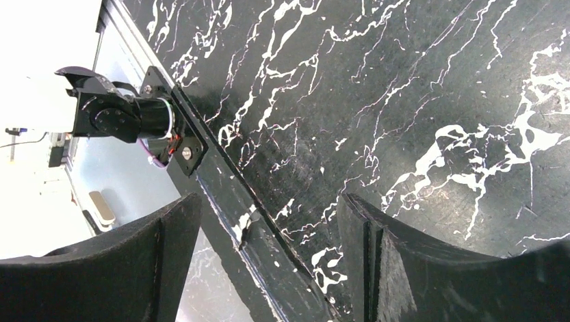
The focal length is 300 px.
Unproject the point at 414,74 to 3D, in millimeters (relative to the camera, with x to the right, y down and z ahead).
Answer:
(107, -72, 246)

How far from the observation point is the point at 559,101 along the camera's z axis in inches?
7.59

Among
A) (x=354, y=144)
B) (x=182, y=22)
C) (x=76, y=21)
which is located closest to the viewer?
(x=354, y=144)

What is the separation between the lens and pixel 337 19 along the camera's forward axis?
285 mm

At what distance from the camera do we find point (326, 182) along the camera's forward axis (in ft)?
1.01

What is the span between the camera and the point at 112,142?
2.115 ft

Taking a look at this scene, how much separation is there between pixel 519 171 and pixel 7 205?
265.2cm

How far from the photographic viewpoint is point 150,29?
0.50m

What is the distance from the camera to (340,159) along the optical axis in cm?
29.7

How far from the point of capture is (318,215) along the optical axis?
1.050ft

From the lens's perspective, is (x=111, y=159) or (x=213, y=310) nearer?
(x=213, y=310)

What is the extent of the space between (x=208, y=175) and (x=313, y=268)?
209 millimetres

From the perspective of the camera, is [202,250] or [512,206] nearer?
[512,206]

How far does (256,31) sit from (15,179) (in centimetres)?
252.7

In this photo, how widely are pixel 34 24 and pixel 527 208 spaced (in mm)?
808

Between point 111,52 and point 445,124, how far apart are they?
0.64 meters

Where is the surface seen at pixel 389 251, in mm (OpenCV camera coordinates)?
(28, 25, 80)

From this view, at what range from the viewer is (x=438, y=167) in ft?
0.79

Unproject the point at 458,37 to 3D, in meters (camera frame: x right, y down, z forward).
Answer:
(0.131, -0.094, 0.224)

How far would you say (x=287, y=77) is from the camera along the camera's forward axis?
329 mm

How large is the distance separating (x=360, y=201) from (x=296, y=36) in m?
0.24

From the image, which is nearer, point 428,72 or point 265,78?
point 428,72

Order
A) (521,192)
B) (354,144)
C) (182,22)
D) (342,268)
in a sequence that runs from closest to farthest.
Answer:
(521,192)
(354,144)
(342,268)
(182,22)
